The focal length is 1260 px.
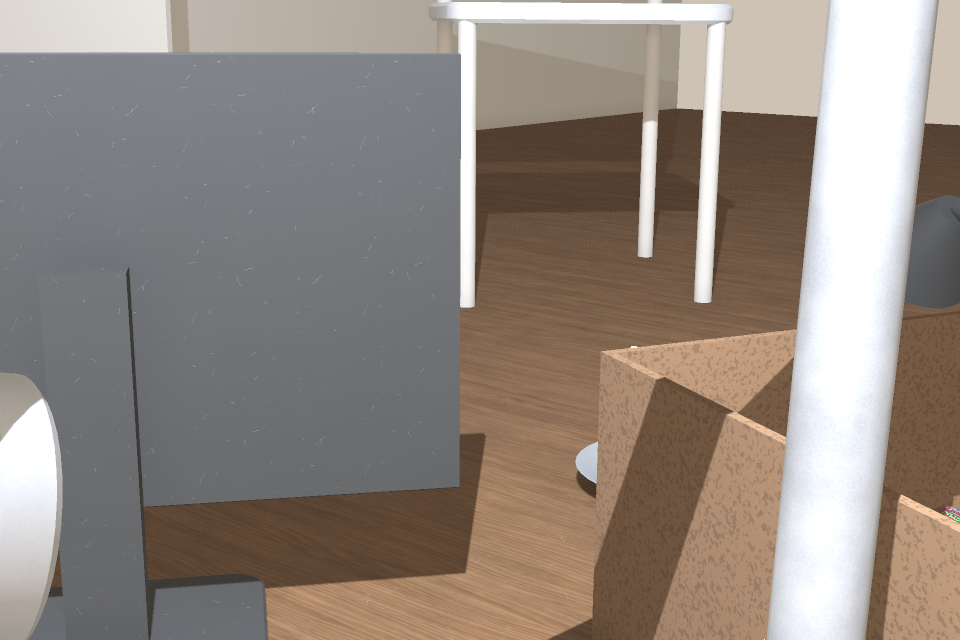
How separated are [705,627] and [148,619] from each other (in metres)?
0.391

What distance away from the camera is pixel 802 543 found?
20.94 inches

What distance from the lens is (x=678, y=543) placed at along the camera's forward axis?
0.795 meters

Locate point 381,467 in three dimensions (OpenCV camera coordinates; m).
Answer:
(-0.072, 0.107, 0.912)

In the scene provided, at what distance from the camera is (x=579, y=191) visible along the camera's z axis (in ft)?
10.542

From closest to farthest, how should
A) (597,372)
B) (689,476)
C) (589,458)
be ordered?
(689,476)
(589,458)
(597,372)

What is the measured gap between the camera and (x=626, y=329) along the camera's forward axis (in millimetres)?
1822

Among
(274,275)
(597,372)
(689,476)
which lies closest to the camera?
(689,476)

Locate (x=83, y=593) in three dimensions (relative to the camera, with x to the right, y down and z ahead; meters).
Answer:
(-0.273, 0.188, 0.864)

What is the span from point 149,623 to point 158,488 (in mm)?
98

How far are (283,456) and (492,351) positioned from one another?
82.1cm

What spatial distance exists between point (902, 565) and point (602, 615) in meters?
0.330

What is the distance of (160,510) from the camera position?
1153mm

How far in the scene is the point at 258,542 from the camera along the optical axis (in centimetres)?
108.6

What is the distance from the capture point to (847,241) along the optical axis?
19.74 inches

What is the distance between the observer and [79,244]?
0.834 m

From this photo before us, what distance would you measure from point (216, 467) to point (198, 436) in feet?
0.087

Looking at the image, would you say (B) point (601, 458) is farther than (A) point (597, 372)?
No

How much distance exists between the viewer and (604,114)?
18.120 feet

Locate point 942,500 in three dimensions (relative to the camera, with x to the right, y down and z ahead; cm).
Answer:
(37.6, 14.7, 102.2)

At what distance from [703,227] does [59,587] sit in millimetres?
1249

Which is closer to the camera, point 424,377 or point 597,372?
point 424,377
